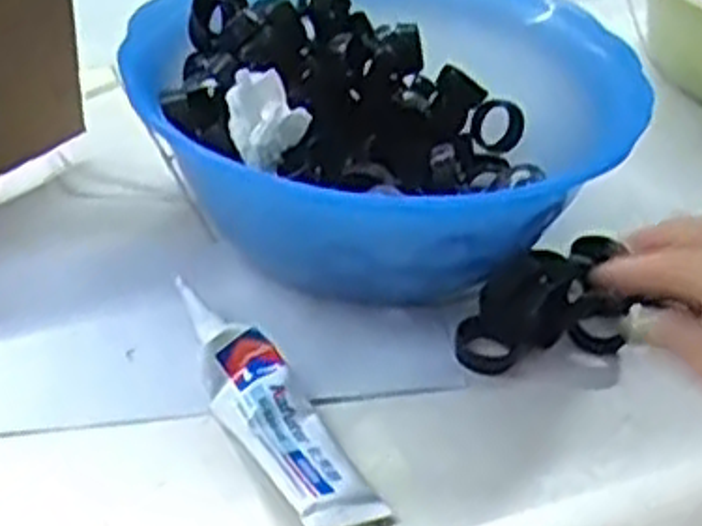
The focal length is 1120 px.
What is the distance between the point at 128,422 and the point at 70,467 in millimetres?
31

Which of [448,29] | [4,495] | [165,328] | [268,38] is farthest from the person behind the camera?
[448,29]

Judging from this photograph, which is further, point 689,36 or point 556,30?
point 689,36

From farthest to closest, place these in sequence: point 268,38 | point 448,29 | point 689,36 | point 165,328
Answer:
point 689,36, point 448,29, point 268,38, point 165,328

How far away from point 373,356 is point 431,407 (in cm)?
3.7

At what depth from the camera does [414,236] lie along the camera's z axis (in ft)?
1.533

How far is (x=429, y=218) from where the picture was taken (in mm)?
460

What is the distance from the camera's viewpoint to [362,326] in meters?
0.518

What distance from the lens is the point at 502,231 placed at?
1.623 feet

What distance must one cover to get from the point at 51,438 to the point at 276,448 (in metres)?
0.094

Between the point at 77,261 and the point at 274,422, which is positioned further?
the point at 77,261

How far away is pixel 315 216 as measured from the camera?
17.98 inches

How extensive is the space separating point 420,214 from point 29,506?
0.628 ft

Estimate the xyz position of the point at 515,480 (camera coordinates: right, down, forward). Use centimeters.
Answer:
(6.8, 8.9, 46.3)

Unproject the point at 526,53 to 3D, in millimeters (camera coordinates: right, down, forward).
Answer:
(92, -110, 590)

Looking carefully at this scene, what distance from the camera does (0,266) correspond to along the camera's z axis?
0.534 meters

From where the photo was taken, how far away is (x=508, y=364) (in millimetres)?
502

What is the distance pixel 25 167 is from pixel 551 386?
0.974 feet

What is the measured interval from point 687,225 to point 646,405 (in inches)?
4.64

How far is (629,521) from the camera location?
1.412ft

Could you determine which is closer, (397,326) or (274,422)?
(274,422)

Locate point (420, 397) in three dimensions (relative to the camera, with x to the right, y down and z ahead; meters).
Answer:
(0.030, 0.059, 0.489)

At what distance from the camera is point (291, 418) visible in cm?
45.7
